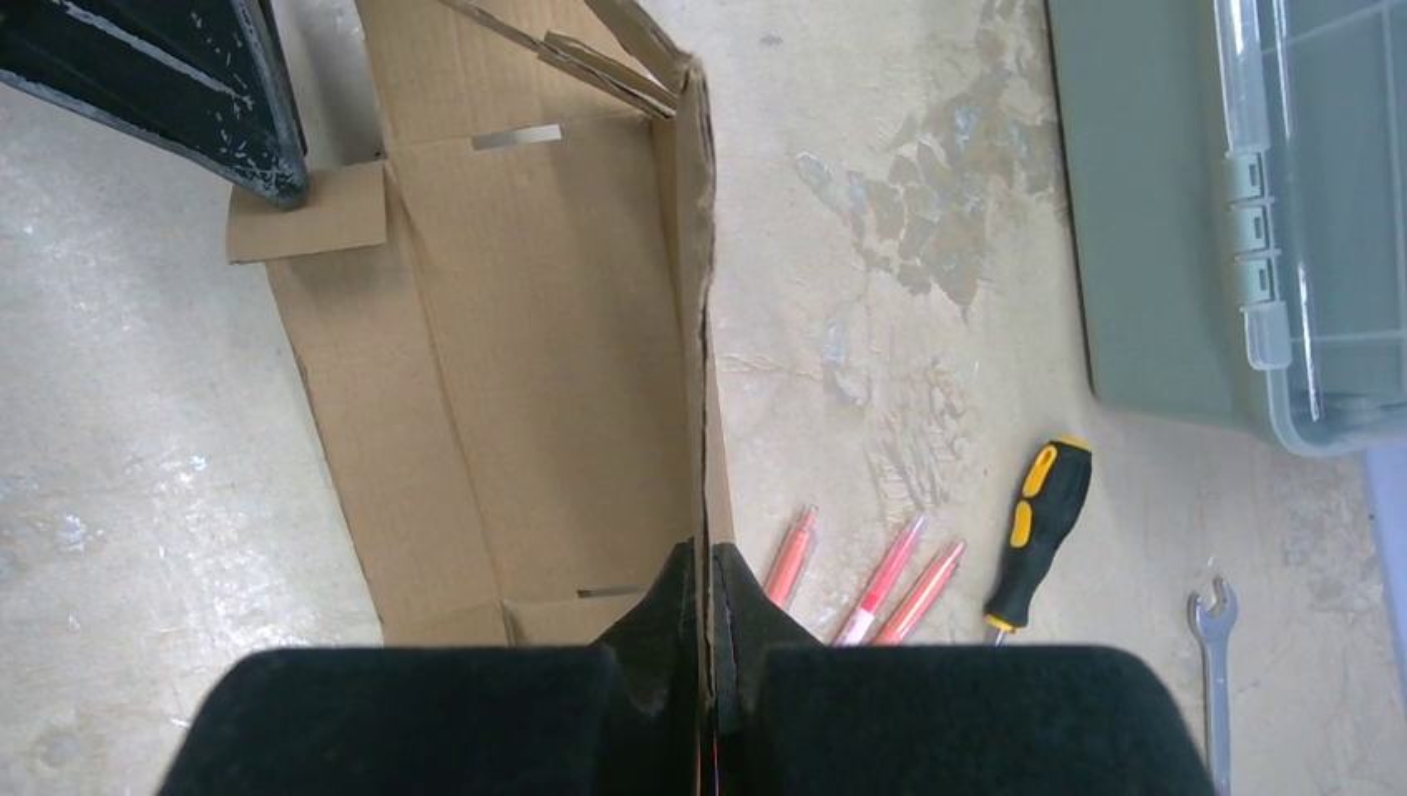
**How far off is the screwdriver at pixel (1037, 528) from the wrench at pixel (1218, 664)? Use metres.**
0.185 meters

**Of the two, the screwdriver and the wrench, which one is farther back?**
the wrench

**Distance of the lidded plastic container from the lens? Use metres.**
0.317 meters

